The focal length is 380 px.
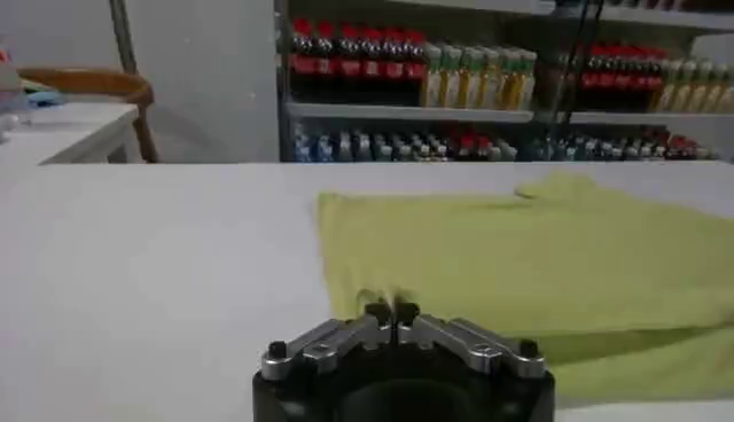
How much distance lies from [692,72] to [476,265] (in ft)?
5.732

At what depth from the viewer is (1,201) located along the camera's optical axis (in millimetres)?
415

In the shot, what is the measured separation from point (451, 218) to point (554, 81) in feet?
3.638

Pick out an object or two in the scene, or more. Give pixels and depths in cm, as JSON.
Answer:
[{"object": "T-shirt", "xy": [539, 264], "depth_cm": 37.1}]

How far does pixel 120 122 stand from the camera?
0.759 meters

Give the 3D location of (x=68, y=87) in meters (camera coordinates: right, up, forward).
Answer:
(-1.074, 0.458, 1.344)

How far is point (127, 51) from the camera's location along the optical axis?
5.099 feet

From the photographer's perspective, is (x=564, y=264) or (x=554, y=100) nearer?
(x=564, y=264)

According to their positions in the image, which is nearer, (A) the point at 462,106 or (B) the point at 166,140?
(A) the point at 462,106

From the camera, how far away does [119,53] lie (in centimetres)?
155.9

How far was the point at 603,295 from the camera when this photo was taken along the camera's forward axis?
331mm

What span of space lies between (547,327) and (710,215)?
399 millimetres

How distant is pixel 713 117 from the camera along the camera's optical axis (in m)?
1.572

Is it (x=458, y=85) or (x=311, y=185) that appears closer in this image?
(x=311, y=185)

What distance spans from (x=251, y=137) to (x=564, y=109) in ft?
4.398

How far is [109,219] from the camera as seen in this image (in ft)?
1.295

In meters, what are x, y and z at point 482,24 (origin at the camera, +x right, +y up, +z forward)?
(0.475, 0.795, 1.565)

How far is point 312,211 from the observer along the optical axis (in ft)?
1.446
